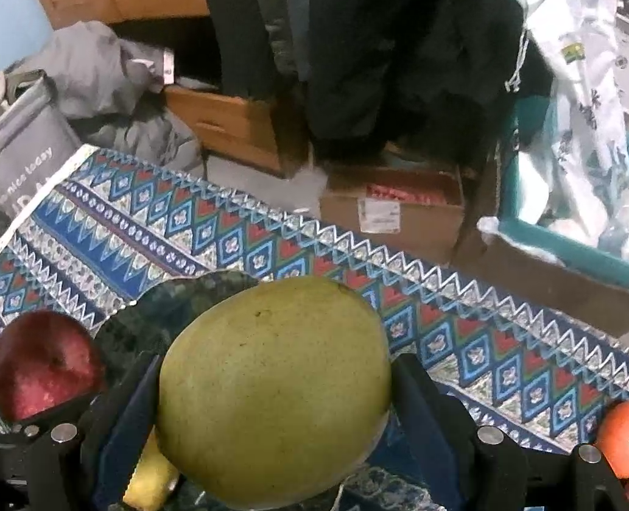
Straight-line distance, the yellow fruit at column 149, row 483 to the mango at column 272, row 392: two hundred ten millimetres.
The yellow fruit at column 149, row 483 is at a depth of two hundred thirteen millimetres.
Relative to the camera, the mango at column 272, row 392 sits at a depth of eighty-five millimetres.
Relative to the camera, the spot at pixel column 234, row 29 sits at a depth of four hundred ninety millimetres.
